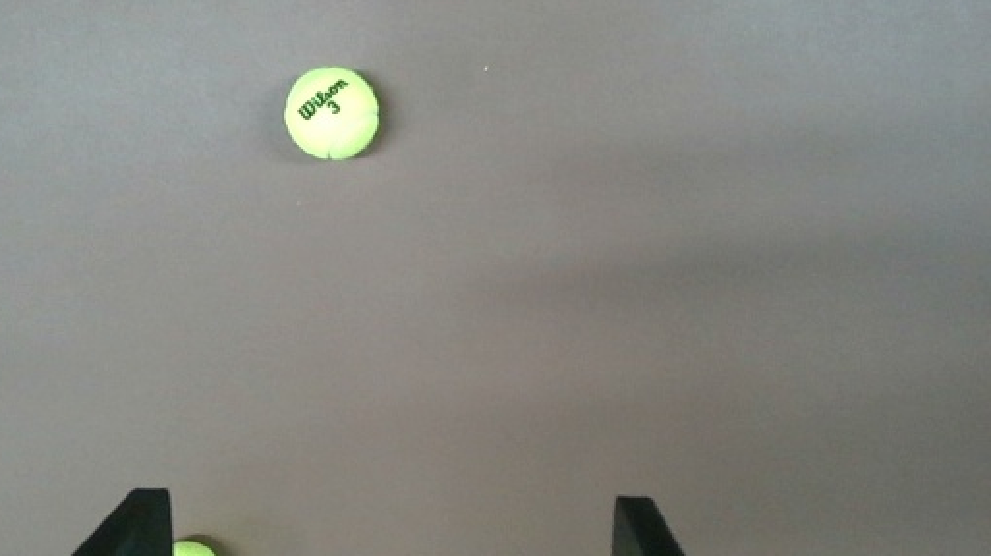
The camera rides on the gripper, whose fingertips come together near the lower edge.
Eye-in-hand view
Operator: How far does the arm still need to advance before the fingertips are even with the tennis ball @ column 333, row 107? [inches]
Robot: 15.0 inches
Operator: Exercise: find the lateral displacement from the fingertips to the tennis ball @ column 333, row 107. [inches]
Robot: Left by 2.6 inches
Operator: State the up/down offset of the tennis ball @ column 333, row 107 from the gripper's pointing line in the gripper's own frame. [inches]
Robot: Up by 5.3 inches
